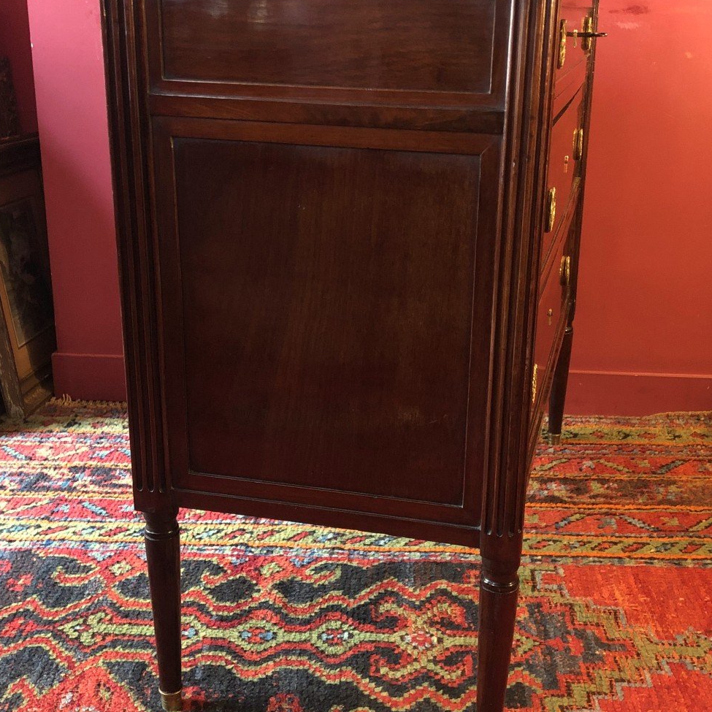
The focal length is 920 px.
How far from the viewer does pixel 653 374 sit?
8.96 ft

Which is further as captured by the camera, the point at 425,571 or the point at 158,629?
the point at 425,571

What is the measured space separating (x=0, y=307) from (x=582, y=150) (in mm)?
1688

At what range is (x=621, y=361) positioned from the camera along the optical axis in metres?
2.74

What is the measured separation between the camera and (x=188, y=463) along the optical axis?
1468mm

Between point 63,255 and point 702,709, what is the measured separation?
82.3 inches

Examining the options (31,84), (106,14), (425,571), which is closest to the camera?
(106,14)

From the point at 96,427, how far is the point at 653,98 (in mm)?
1819

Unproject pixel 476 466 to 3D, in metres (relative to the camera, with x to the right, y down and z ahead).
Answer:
(0.18, 0.16, 1.34)

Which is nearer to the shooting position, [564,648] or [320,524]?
[320,524]

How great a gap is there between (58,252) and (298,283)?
166 cm

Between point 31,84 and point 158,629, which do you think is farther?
point 31,84

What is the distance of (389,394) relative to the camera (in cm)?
134

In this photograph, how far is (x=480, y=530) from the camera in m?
1.37

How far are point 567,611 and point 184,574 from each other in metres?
0.81

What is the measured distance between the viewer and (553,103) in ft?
4.03

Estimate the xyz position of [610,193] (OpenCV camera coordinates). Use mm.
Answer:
(719, -459, 2573)

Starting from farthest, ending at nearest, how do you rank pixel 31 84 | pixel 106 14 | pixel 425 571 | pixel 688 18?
pixel 31 84 → pixel 688 18 → pixel 425 571 → pixel 106 14

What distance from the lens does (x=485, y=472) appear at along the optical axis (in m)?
1.33

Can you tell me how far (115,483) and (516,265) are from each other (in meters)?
1.48

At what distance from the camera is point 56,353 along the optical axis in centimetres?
285

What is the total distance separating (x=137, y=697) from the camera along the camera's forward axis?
162cm

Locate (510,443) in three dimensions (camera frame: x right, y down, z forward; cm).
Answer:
(22, 12, 131)
